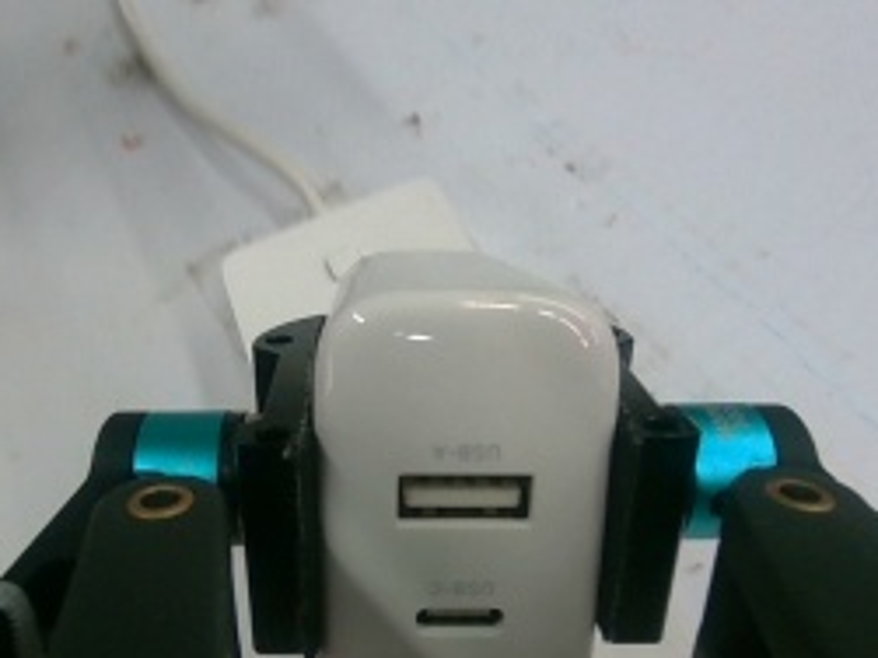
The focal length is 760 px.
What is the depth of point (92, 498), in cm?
8.9
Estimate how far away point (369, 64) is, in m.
0.354
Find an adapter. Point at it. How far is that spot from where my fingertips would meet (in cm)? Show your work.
Where the fingertips would meet: pixel (432, 477), depth ~ 11.2 cm
Adapter: pixel (470, 358), depth ~ 8.5 cm
Ahead = object depth - fingertip depth = 8.5 - 11.2 = -2.7 cm
Right of the fingertips ~ 0.2 cm
Down from the fingertips ~ -1.5 cm
Straight-line distance = sqrt(ahead**2 + right**2 + down**2) = sqrt((-2.7)**2 + 0.2**2 + (-1.5)**2) = 3.1 cm
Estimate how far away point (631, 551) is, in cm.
9.1
